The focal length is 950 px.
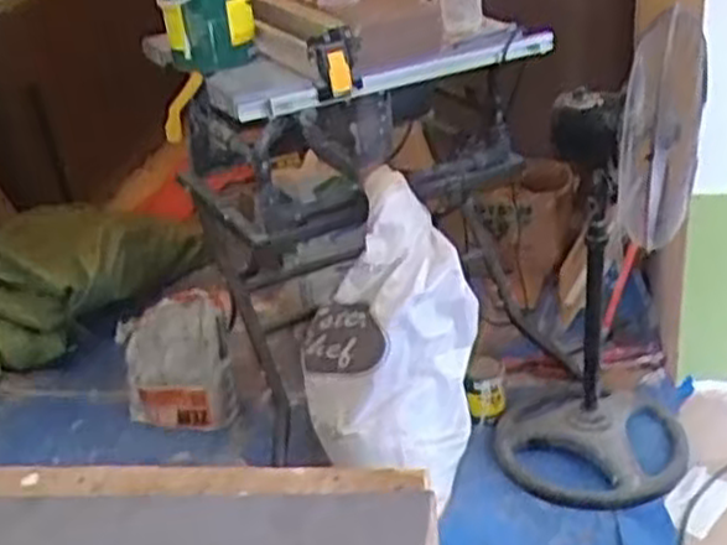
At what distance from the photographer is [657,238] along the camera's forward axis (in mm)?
1753

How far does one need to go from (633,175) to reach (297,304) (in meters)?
1.009

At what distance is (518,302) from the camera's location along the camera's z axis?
9.089ft

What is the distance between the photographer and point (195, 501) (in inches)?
34.38

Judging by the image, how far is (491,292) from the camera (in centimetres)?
272.9

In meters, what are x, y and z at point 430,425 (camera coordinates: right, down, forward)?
(0.140, 0.320, 1.979)

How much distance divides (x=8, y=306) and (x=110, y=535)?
2.006 m

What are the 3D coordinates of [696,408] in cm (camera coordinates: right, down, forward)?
(79.3, 32.3, 223.4)

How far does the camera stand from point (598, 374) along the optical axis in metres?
2.320

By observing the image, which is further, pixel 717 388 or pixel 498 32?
pixel 717 388

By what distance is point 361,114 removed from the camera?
188.7 cm

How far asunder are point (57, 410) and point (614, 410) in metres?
1.428

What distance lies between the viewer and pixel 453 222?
2438 mm

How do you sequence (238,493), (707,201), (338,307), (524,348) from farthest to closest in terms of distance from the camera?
1. (524,348)
2. (707,201)
3. (338,307)
4. (238,493)

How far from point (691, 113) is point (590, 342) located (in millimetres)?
811

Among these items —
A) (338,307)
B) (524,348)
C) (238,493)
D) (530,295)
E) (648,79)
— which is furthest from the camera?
(530,295)

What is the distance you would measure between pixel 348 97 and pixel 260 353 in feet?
2.390

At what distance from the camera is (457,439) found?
202.3cm

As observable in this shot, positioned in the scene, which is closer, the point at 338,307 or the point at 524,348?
the point at 338,307

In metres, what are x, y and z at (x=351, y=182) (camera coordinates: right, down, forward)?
(-0.026, -0.188, 1.984)

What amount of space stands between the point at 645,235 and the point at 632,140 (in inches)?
6.86

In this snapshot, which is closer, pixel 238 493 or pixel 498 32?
pixel 238 493

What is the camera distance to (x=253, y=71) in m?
1.865
